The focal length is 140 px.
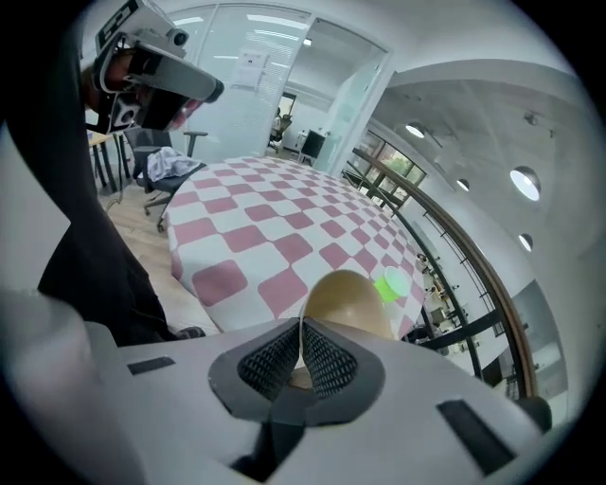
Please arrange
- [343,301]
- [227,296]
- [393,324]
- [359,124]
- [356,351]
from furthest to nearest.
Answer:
1. [359,124]
2. [393,324]
3. [227,296]
4. [343,301]
5. [356,351]

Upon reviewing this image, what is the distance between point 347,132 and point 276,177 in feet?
5.022

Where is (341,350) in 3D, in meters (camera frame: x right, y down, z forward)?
(0.020, 0.057, 0.065)

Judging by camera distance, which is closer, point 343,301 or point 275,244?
point 343,301

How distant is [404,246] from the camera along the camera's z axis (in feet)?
1.843

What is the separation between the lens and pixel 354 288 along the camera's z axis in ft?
0.483

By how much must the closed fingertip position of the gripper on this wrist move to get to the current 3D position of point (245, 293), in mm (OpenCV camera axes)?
(-91, 26, 113)

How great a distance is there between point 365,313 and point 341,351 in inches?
3.82

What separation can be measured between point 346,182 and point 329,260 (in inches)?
29.38

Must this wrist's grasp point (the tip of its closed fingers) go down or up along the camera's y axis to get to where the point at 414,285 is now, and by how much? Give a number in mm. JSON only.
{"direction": "down", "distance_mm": 81}

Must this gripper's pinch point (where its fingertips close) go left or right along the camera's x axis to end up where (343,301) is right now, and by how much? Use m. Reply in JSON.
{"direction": "right", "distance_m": 0.051}

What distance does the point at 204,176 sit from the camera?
387 millimetres

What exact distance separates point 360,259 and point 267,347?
364 mm

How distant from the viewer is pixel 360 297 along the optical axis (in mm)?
149

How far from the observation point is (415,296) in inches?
14.29

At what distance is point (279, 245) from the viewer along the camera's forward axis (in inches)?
12.30

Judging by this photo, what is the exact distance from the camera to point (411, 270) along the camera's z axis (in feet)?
1.489

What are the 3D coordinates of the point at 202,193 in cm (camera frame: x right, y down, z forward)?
(-28.4, -14.5, 33.0)

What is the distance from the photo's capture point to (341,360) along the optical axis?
64mm

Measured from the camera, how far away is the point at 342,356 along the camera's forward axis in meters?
0.064

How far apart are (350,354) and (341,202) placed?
24.34 inches

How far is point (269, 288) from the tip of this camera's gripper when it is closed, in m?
0.146

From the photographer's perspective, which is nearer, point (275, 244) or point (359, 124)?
point (275, 244)

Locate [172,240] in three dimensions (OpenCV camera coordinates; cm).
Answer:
(-25.9, -1.1, 21.9)

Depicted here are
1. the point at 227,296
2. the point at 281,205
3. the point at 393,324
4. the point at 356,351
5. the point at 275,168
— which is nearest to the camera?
the point at 356,351

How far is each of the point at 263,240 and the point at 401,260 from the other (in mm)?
482

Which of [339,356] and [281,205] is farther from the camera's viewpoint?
[281,205]
